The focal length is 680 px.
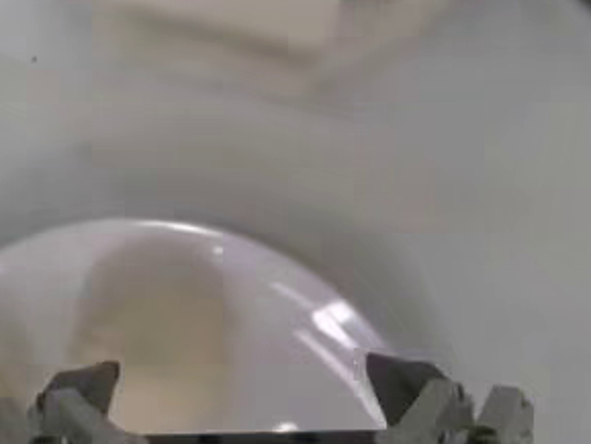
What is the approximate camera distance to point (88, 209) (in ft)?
1.17

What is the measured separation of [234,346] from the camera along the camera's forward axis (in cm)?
35.6

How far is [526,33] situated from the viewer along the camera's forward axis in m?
0.41

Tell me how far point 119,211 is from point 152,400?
0.335 feet

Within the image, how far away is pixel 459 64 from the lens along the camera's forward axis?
404mm

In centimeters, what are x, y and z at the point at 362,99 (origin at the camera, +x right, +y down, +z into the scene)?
(3.7, -7.0, 39.2)

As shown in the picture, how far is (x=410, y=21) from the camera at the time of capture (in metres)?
0.40

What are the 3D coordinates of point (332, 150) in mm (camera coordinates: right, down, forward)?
(20, -40, 386)

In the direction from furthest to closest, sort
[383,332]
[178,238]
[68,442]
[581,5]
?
[581,5], [383,332], [178,238], [68,442]

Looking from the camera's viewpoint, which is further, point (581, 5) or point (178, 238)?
point (581, 5)

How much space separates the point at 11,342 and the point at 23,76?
144 millimetres

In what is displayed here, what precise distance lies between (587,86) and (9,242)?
0.34 meters

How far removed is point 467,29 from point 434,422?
29.0 cm

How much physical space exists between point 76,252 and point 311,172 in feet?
0.45

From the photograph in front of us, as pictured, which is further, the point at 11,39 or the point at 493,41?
the point at 493,41

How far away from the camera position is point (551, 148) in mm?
409

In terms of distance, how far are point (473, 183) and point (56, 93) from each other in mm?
241

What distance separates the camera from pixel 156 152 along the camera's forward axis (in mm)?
367

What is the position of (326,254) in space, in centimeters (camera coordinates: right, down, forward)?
(1.6, 1.8, 37.9)

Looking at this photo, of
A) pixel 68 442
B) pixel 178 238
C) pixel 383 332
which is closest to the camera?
pixel 68 442

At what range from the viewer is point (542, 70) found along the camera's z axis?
41.3 cm

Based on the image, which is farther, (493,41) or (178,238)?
(493,41)

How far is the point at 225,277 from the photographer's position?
0.35 m
